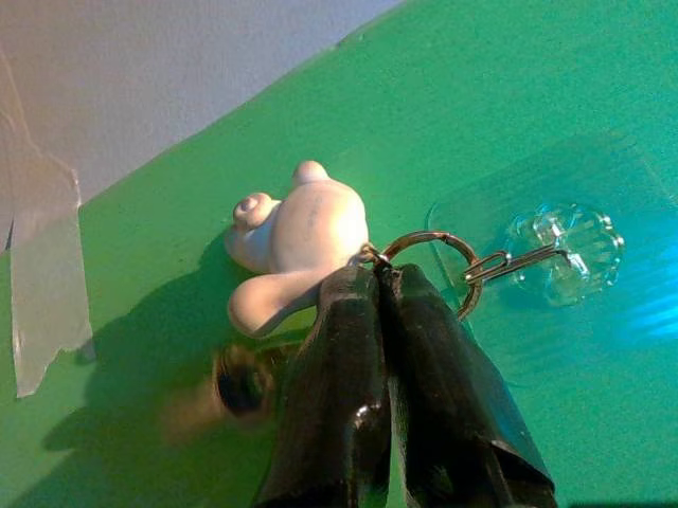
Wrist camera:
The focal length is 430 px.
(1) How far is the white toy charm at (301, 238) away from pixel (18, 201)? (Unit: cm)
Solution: Around 17.0 cm.
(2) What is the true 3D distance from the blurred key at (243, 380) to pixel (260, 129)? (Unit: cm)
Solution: Around 8.5 cm.
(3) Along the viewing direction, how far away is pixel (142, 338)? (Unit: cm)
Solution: Around 15.0 cm.
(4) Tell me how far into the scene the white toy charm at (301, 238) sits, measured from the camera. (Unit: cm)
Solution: Around 10.8 cm.
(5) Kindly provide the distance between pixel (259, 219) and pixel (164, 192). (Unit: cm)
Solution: Around 6.2 cm.
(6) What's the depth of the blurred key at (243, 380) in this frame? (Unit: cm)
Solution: Around 12.7 cm.
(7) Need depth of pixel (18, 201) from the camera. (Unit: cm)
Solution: Around 20.1 cm.
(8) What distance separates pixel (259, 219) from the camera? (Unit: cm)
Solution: Around 12.3 cm.
